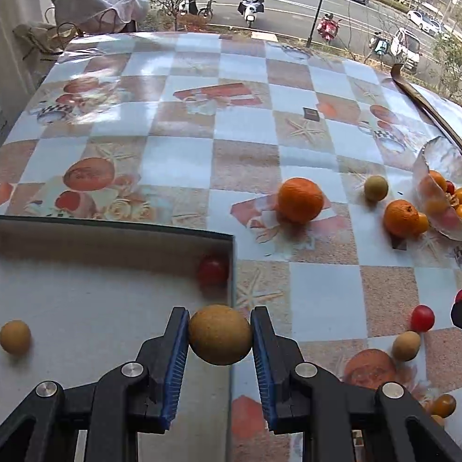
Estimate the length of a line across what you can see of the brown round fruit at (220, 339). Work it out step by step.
Real span ≈ 2.4 cm
Endpoints: (220, 304), (220, 365)
Span in pixels = 365 - 304 = 61 px
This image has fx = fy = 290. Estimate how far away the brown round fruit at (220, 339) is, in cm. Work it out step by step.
Distance = focal length * real span / span in pixels = 290 * 2.4 / 61 = 11.4 cm
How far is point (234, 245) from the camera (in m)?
0.19
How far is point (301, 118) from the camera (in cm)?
30.5
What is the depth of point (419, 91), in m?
0.38
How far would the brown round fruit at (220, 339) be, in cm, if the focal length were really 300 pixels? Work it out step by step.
Distance = focal length * real span / span in pixels = 300 * 2.4 / 61 = 11.8 cm
